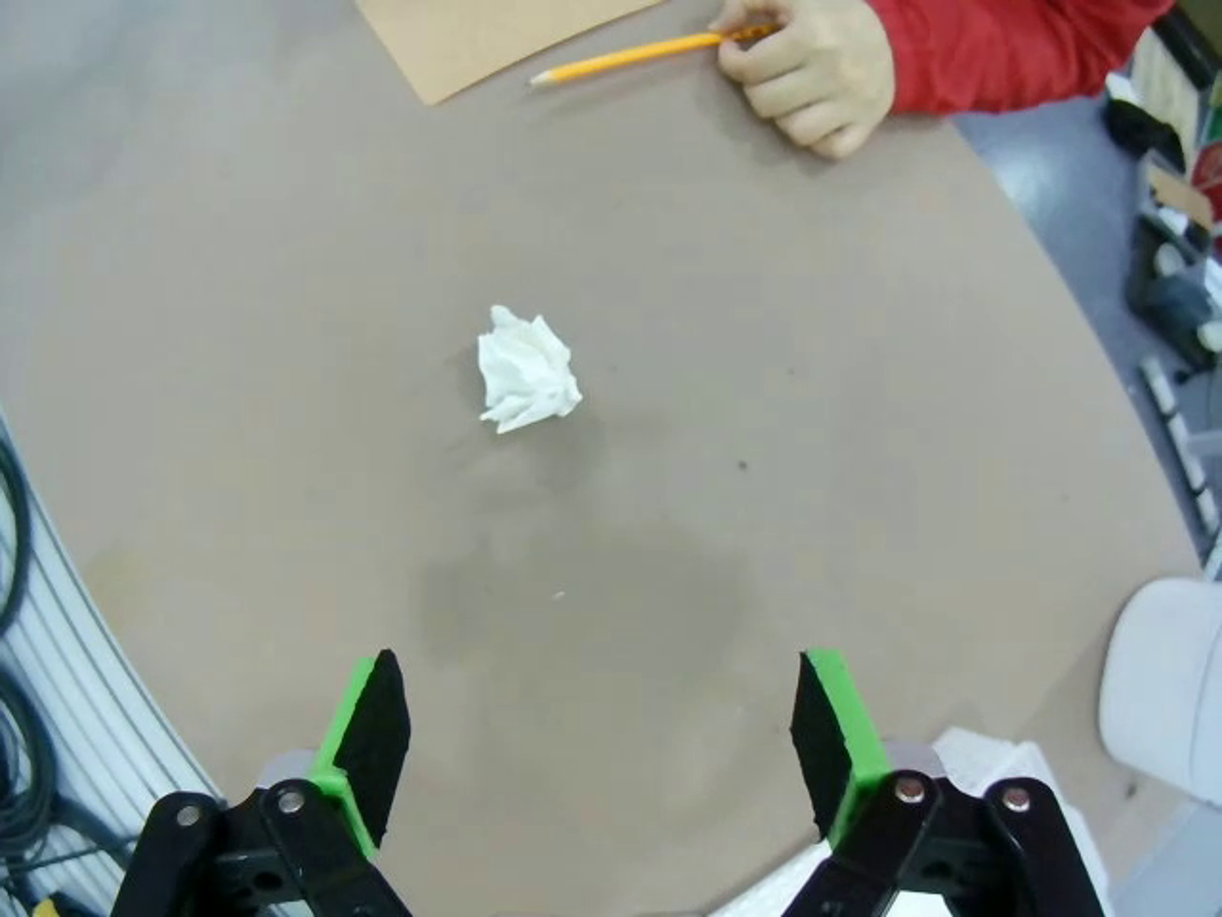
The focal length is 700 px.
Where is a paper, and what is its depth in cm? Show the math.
Location: (524, 358)
Endpoints: (506, 309), (535, 422)
Size in pixels = √((535 - 506)² + (422 - 309)²) = 117 px
Real size ≈ 5.8 cm
Distance from the camera = focal length · real size / size in pixels = 700 · 5.8 / 117 = 34.7 cm
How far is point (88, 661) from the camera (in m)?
0.45
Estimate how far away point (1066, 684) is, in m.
0.36
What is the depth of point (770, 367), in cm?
35.3
